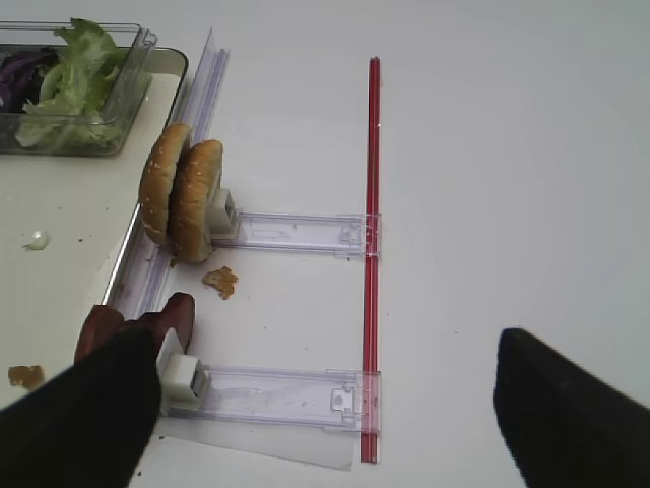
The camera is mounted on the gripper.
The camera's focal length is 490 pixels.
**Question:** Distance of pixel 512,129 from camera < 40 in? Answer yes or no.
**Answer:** yes

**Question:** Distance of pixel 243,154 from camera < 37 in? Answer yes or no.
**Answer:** yes

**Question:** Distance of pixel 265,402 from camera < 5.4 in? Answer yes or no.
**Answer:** no

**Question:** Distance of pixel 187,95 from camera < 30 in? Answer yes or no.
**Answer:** yes

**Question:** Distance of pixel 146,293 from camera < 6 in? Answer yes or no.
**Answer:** no

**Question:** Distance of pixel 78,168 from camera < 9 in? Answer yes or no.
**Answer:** no

